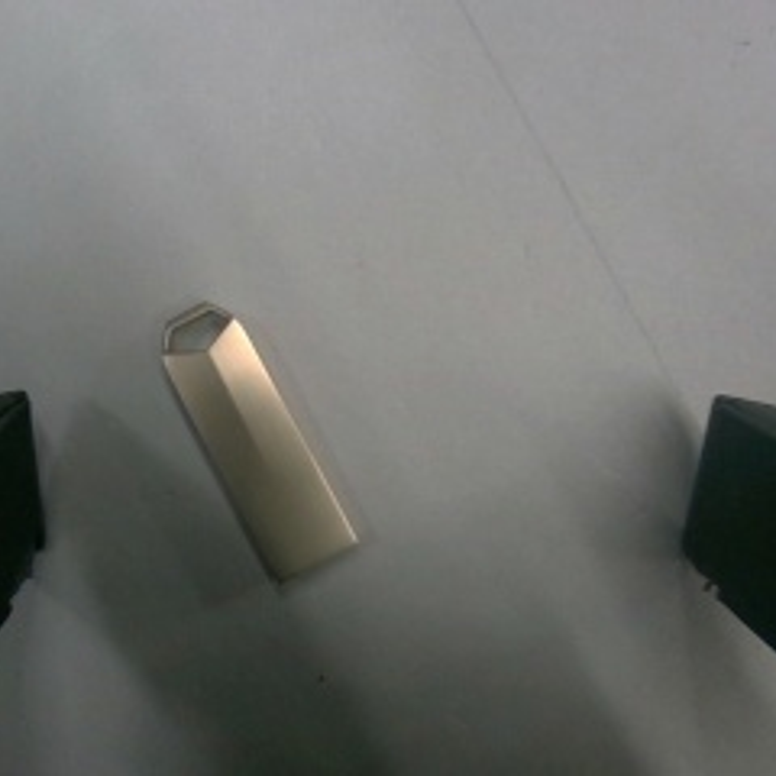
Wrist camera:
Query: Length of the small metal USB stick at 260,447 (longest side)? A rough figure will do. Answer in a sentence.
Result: That's around 4 cm.
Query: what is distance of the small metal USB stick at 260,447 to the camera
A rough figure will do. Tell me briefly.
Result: Looks like 10 cm.
